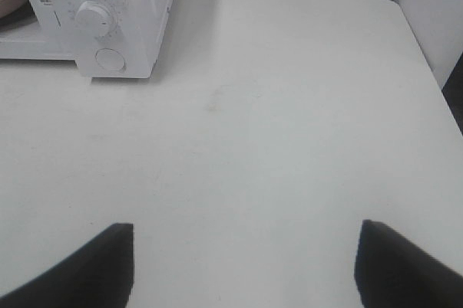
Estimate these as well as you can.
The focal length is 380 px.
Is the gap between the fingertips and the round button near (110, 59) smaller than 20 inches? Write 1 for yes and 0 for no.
1

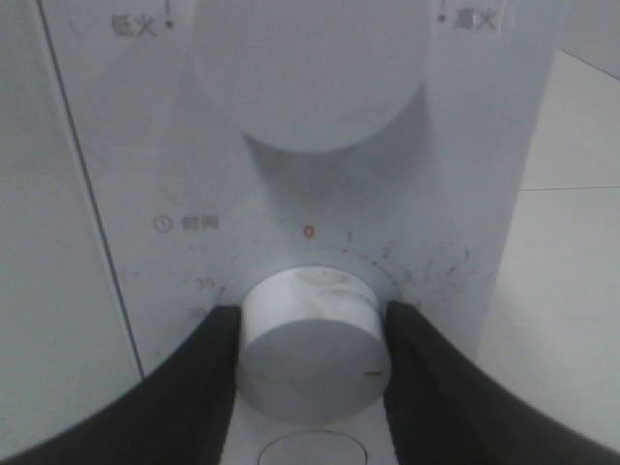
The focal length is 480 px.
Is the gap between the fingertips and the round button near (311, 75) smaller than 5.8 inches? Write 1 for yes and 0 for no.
1

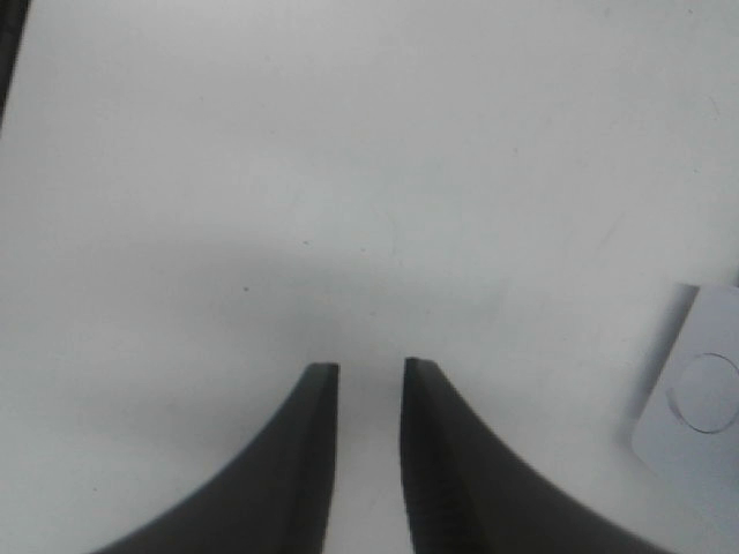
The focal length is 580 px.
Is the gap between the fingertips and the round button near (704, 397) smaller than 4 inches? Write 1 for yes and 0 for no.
0

